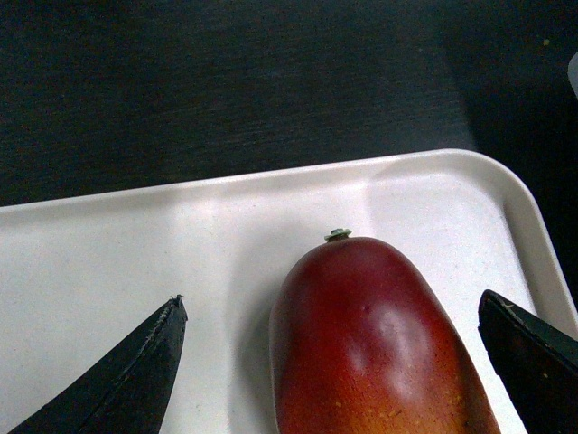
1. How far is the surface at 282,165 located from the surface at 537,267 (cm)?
About 11.7 cm
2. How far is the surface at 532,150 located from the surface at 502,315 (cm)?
About 12.2 cm
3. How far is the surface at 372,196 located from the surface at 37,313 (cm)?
About 15.1 cm
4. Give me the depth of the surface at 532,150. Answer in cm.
About 17.5 cm
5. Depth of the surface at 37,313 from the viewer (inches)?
About 5.9 in
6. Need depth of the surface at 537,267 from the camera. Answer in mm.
About 147 mm
